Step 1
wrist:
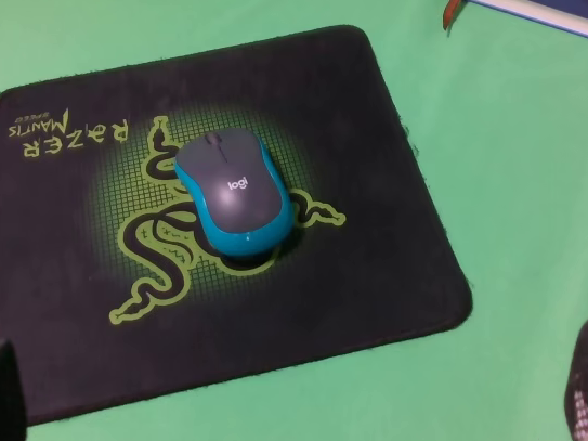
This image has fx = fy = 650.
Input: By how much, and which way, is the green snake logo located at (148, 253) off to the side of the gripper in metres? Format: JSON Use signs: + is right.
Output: {"right_m": -0.072}
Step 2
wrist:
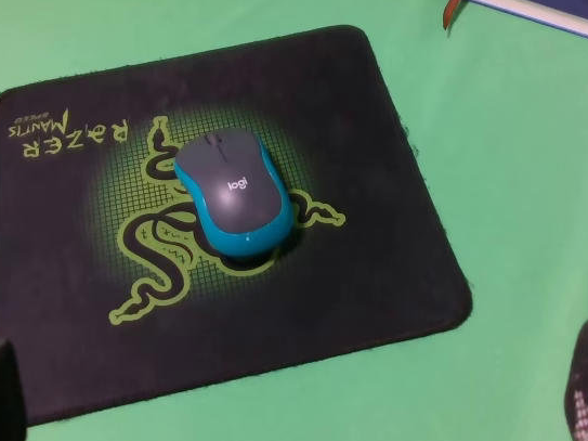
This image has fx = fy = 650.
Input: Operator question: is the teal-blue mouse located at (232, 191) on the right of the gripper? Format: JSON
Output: {"value": false}
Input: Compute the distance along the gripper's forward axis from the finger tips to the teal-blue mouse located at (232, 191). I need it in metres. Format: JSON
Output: {"value_m": 0.237}
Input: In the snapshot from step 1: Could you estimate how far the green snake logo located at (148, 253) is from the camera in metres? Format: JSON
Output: {"value_m": 0.386}
